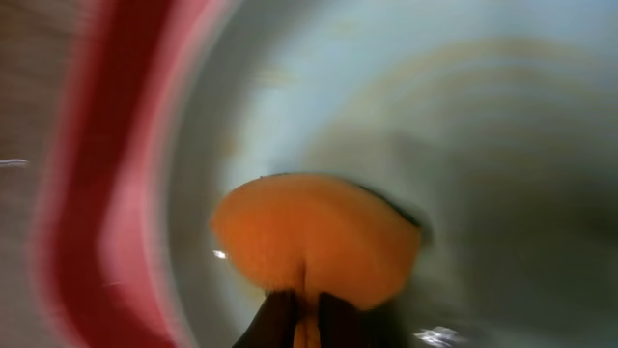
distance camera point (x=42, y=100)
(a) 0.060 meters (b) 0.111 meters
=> b
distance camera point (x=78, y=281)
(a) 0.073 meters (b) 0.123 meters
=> b
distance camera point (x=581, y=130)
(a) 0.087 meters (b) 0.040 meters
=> a
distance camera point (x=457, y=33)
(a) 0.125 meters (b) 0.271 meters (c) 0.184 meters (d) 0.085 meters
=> d
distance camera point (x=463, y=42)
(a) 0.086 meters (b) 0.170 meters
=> a
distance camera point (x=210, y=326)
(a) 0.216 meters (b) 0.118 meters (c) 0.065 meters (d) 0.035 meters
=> b
